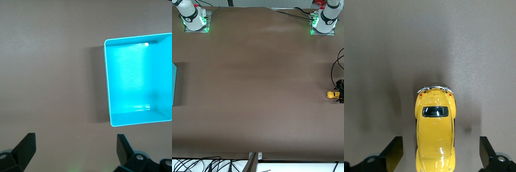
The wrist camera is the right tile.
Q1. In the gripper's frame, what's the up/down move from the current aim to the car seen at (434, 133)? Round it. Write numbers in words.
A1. two centimetres up

